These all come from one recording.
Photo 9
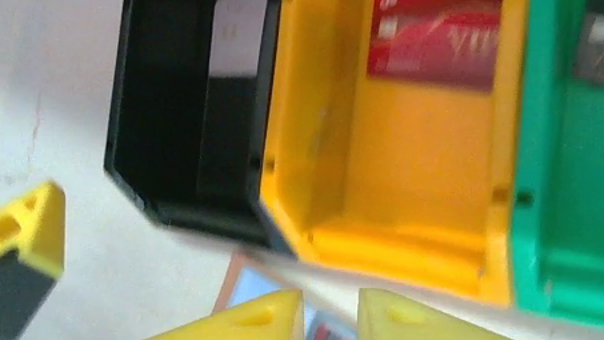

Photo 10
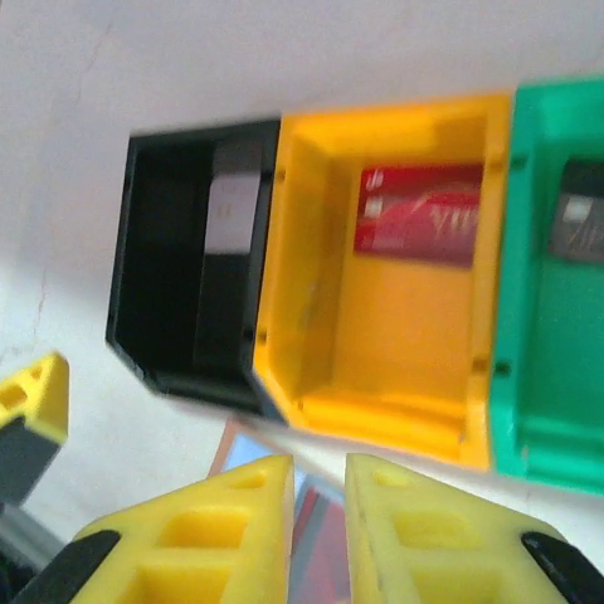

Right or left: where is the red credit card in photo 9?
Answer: Right
